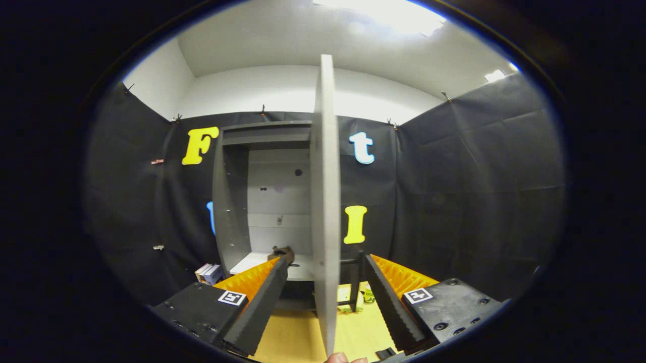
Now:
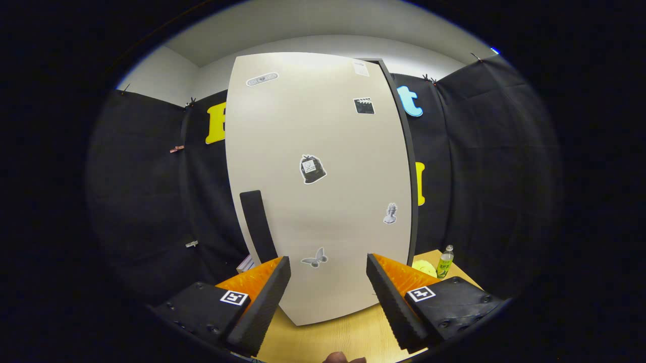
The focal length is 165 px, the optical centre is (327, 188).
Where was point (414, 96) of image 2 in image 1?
[369, 142]
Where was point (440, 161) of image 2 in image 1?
[385, 205]
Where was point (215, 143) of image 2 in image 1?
[190, 165]
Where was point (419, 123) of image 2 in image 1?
[369, 169]
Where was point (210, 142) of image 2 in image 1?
[185, 164]
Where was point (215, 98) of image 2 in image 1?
[198, 120]
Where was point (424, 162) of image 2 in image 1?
[366, 206]
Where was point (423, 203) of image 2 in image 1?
[363, 241]
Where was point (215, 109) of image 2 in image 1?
[195, 133]
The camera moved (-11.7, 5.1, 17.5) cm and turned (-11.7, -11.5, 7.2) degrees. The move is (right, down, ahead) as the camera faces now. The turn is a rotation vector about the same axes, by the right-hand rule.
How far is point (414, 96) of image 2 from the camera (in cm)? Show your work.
Same point in image 1: (369, 142)
Lens distortion: too large to triangulate
Estimated depth ≈ 93.4 cm
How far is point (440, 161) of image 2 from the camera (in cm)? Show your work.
Same point in image 1: (385, 205)
Lens distortion: too large to triangulate
Estimated depth ≈ 99.1 cm
